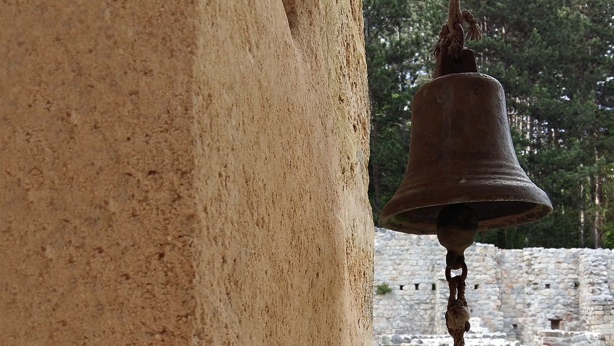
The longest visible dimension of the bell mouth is 8.1 inches.
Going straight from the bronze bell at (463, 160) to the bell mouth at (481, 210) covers 5.5 inches.
